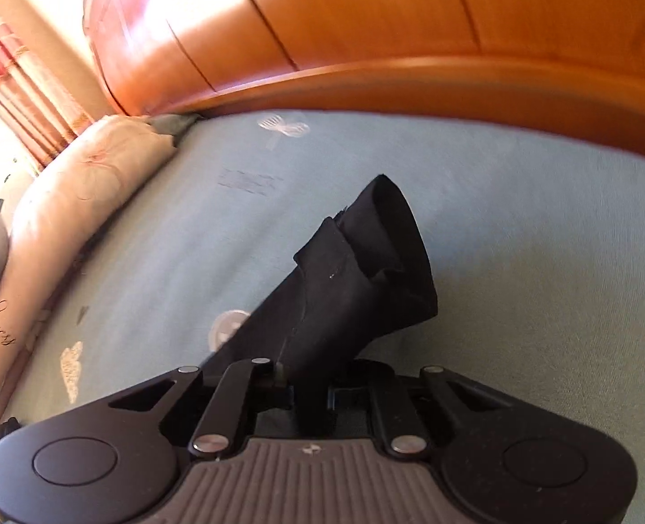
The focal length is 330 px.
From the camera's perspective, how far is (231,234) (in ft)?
1.12

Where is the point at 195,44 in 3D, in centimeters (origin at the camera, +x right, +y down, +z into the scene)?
(-22.5, -39.4, 47.9)

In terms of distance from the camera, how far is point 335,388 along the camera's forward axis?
0.09 meters

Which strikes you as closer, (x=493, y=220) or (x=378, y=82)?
(x=493, y=220)

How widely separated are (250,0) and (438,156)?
0.33 metres

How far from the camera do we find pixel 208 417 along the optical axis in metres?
0.07

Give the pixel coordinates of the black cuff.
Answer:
[363,271]

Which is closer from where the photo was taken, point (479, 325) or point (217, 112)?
point (479, 325)

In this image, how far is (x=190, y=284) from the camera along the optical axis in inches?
12.91

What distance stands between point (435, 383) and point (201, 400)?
0.203 ft

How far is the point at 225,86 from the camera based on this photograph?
0.53 metres

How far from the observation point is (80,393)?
1.063 ft

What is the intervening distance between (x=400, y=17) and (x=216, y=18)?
30.7cm

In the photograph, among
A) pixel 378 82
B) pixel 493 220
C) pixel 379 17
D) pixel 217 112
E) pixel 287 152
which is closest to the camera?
pixel 493 220

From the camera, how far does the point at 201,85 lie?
0.57m

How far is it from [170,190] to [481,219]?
18.78 inches

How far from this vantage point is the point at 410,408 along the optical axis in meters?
0.07

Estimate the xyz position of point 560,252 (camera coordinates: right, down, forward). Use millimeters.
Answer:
(150, -7, 172)
